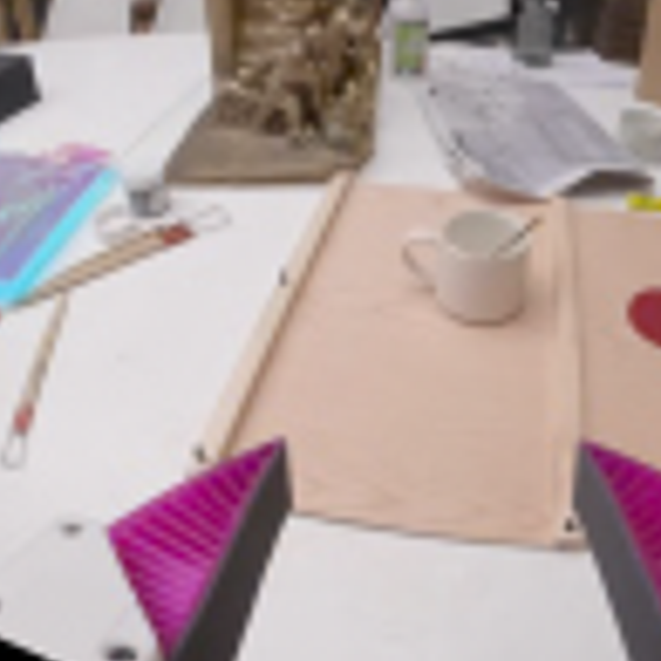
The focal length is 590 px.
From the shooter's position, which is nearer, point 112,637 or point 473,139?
point 112,637

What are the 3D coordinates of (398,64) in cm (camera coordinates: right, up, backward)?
(11.1, 46.8, -97.6)

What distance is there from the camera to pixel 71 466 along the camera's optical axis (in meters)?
0.47

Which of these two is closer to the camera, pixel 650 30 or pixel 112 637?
pixel 112 637

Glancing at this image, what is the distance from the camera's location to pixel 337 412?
0.50m

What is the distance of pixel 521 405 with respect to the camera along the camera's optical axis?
0.49m

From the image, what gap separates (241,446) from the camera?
1.570 feet

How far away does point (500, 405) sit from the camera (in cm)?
49.0

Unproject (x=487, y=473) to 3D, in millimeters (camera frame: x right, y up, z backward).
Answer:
(117, -114, -445)

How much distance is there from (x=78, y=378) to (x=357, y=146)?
1.523 ft

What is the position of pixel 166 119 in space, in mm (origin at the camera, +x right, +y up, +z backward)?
(-291, 346, -950)

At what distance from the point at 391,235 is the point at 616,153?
370mm

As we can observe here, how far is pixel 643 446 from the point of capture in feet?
1.45

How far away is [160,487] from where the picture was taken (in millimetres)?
460

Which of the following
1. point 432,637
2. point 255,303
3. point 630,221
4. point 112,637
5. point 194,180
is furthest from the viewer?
point 194,180

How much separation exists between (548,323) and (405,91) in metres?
0.59

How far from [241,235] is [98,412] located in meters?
0.28

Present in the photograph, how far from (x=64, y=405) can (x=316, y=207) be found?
38.7 centimetres

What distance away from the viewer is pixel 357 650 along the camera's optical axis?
14.01 inches

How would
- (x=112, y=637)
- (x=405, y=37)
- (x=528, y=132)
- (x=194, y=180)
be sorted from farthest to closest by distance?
(x=405, y=37) → (x=528, y=132) → (x=194, y=180) → (x=112, y=637)

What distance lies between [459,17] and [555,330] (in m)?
1.60

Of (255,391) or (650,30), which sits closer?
(255,391)

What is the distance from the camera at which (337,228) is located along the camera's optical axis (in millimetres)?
690
